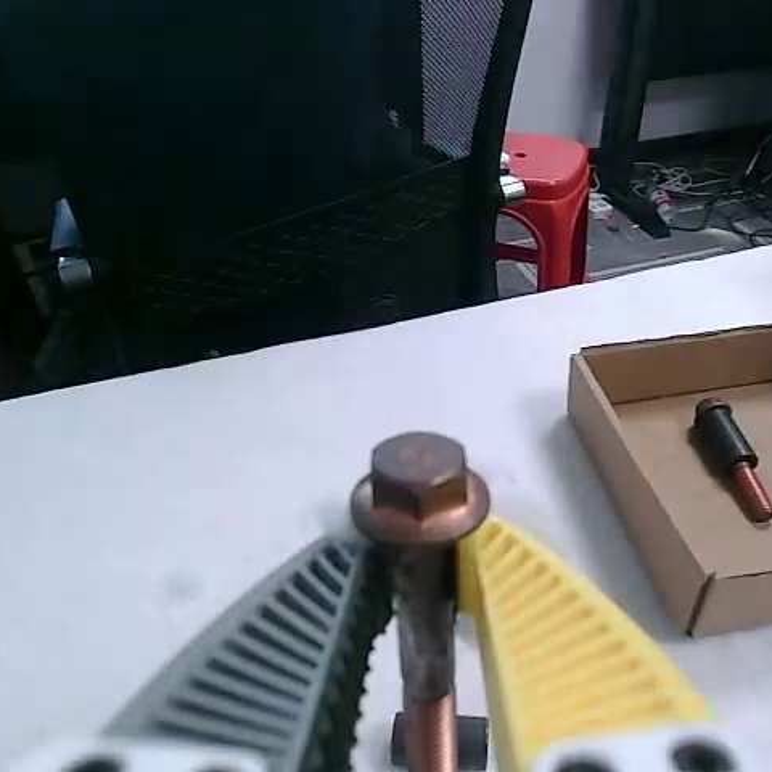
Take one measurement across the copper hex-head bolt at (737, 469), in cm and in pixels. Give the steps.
Physical span ~ 7.4 cm
Endpoints: (701, 402), (765, 521)
Apparent span = sqrt((765 - 701)**2 + (521 - 402)**2) = 135 px
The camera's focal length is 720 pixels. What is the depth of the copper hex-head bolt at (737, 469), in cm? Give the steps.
Distance = focal length * physical span / apparent span = 720 * 7.4 / 135 = 39.5 cm
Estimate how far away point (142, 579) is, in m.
0.34
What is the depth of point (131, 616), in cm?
32.5
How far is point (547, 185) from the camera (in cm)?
150.0
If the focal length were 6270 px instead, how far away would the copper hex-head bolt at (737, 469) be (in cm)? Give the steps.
Distance = focal length * physical span / apparent span = 6270 * 7.4 / 135 = 343.7 cm
